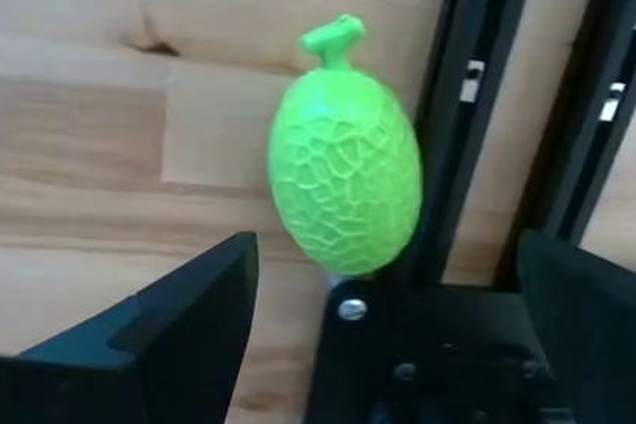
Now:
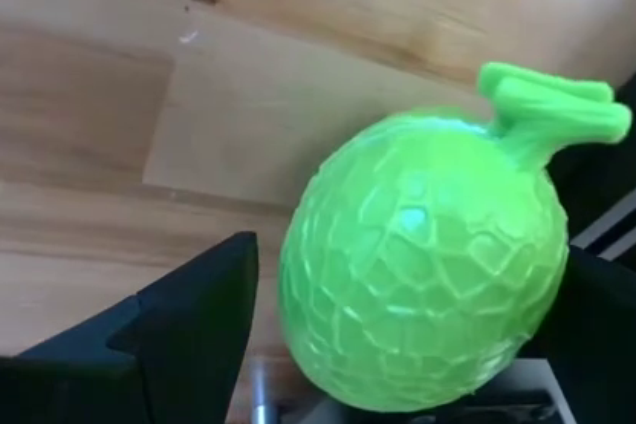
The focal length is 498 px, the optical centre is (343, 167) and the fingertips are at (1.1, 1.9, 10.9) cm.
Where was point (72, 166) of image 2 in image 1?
[120, 174]
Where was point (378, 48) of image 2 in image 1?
[268, 65]
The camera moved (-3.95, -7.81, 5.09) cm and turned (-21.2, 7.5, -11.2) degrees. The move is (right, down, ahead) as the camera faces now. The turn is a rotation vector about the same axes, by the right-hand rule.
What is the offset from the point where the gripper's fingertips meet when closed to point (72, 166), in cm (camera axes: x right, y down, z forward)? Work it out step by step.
Match in image 1: (120, 174)
Lens distortion: small
Corrected for the turn = (120, 174) rotated by (21.2, -7.5, 11.2) degrees = (35, -84)
Shift in y = -84 - 166 = -250 px
Pixels from centre = -84 - 167 = -251 px
Depth = (focal length * move down - pixels from centre * move ahead) / shift = (498 * (-7.81) - (-251) * 5.09) / (-250) = (-3889.38 - (-1277.59)) / (-250) = -2611.79 / (-250) = 10.4 cm
Right of the camera = (x - centre x) * depth / focal length = (72 - 343) * 10.4 / 498 = -5.7 cm
Down from the camera = (y - centre y) * depth / focal length = (166 - 167) * 10.4 / 498 = 0.0 cm
From the fingertips = (right, down, depth) - fingertips = (-5.7, 0.0, 10.4) - (1.1, 1.9, 10.9) = (-6.8, -1.9, -0.5) cm
Between the fingers? no
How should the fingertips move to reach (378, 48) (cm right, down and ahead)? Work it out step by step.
Match in image 1: (268, 65)
Lens distortion: small
Corrected for the turn = (268, 65) rotated by (21.2, -7.5, 11.2) degrees = (226, -183)
Shift in y = -183 - 48 = -231 px
Pixels from centre = -183 - 167 = -350 px
Depth = (focal length * move down - pixels from centre * move ahead) / shift = (498 * (-7.81) - (-350) * 5.09) / (-231) = (-3889.38 - (-1781.5)) / (-231) = -2107.88 / (-231) = 9.1 cm
Right of the camera = (x - centre x) * depth / focal length = (378 - 343) * 9.1 / 498 = 0.6 cm
Down from the camera = (y - centre y) * depth / focal length = (48 - 167) * 9.1 / 498 = -2.2 cm
From the fingertips = (right, down, depth) - fingertips = (0.6, -2.2, 9.1) - (1.1, 1.9, 10.9) = (-0.5, -4.1, -1.8) cm
Between the fingers? no
